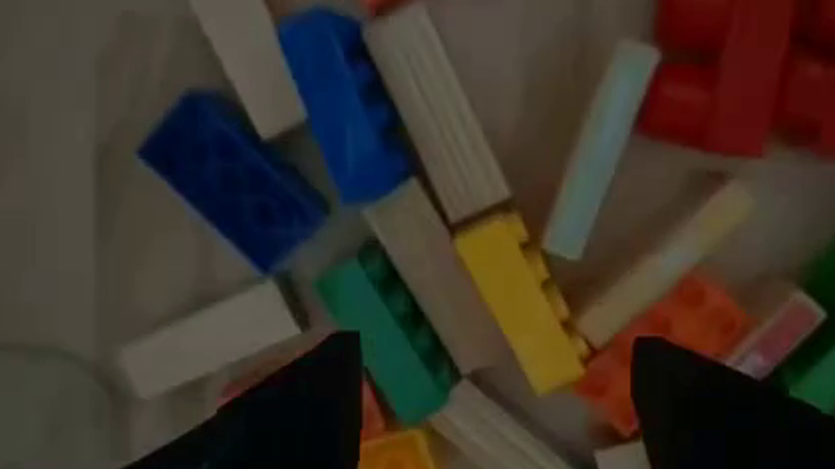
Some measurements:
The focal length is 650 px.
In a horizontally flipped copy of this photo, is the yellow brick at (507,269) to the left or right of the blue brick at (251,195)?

left

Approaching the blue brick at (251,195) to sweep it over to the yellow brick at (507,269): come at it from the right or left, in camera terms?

left

